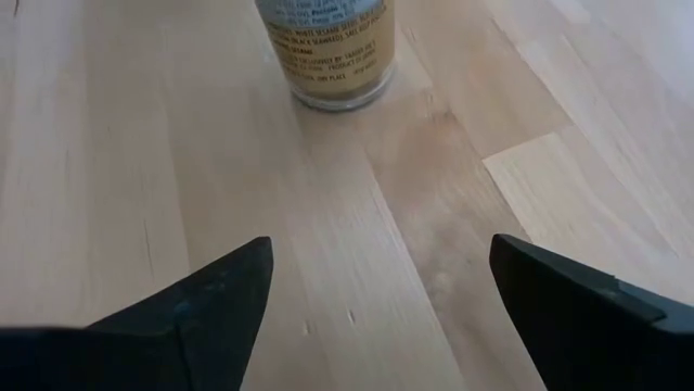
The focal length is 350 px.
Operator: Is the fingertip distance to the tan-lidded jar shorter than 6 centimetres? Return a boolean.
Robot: false
